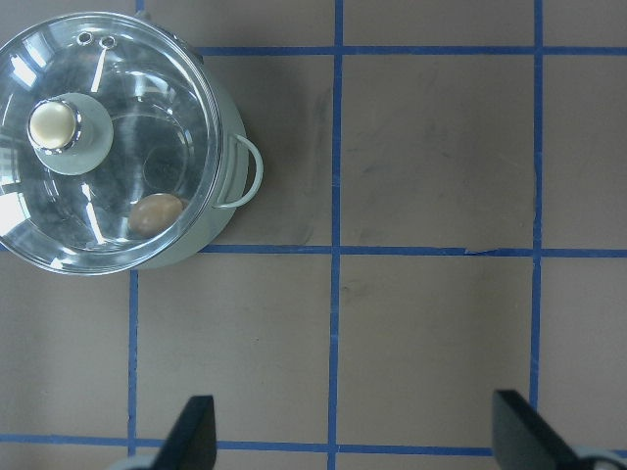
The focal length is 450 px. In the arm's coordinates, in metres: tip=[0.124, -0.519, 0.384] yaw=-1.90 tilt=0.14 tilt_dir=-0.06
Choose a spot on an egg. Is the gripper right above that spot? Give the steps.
Egg: pixel (158, 211)
Where the gripper would land: (339, 297)
Error right in the picture ≈ -0.185 m
Error up in the picture ≈ 0.100 m
Picture right, in the arm's axes = (cos(yaw), sin(yaw)) = (cos(-1.90), sin(-1.90)) = (-0.323, -0.946)
Picture up, in the arm's axes = (-sin(yaw), cos(yaw)) = (0.946, -0.323)
Move = error right × picture right + error up × picture up = -0.185 × (-0.323, -0.946) + 0.100 × (0.946, -0.323) = (0.154, 0.143) m
Target = tip + move = (0.124, -0.519) + (0.154, 0.143) = (0.278, -0.376) m
Distance to move = √(0.154² + 0.143²) = 0.210 m
Lined up (within 0.02 m)? 0.210 ≥ 0.02, so no
